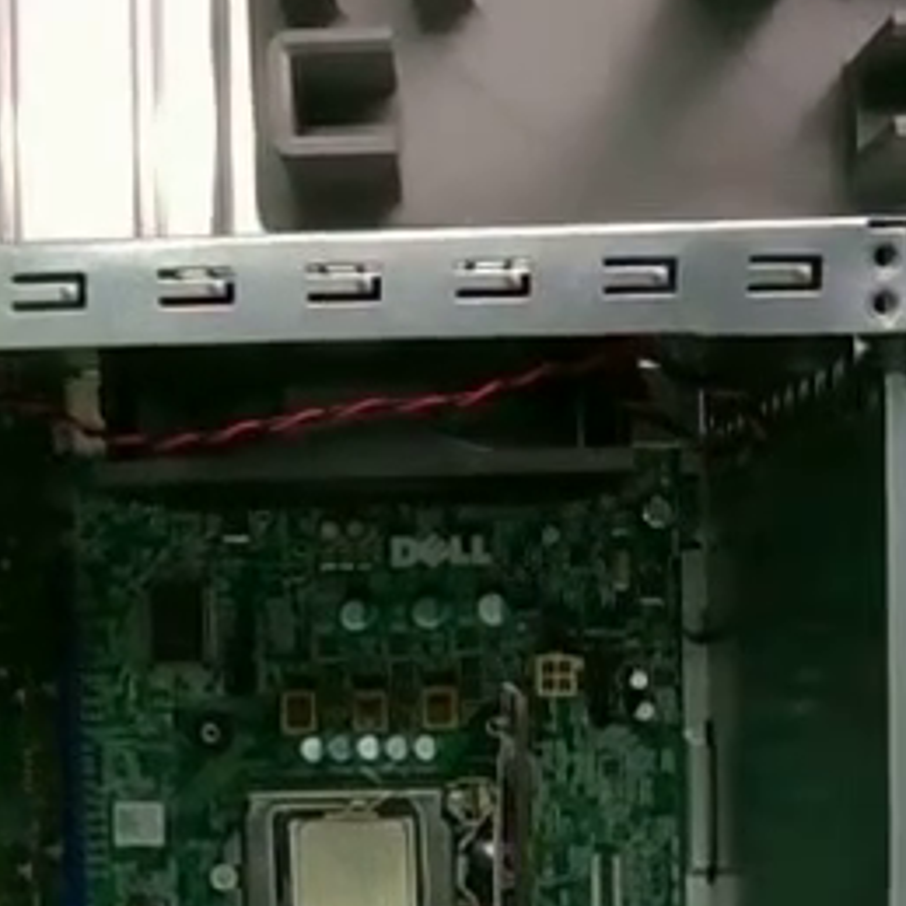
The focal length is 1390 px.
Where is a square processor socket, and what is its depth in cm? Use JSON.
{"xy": [348, 879], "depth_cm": 36.2}
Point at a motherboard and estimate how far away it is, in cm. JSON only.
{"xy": [138, 837], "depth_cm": 36.6}
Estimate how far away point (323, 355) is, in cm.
22.0
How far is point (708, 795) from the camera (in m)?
0.37
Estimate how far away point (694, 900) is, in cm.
37.6
